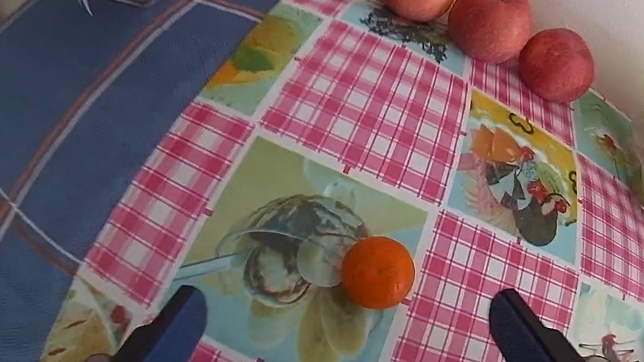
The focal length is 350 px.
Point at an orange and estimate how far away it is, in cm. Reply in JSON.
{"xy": [378, 270], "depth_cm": 15.7}
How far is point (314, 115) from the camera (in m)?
0.218
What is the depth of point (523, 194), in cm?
22.7
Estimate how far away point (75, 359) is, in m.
0.125
